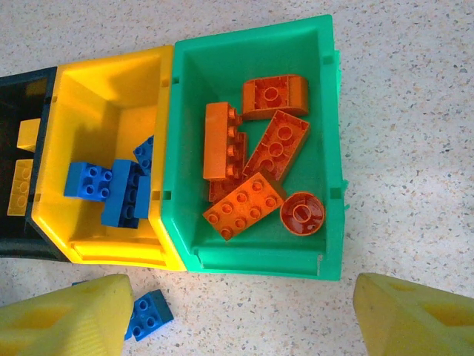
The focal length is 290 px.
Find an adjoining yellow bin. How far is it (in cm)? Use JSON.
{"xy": [111, 101], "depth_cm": 30.8}
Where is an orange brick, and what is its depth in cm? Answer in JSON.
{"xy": [259, 196], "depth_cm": 22.4}
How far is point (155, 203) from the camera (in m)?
0.204
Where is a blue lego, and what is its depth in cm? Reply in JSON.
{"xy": [87, 182], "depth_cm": 25.4}
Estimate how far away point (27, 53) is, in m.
0.406
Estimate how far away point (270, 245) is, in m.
0.220
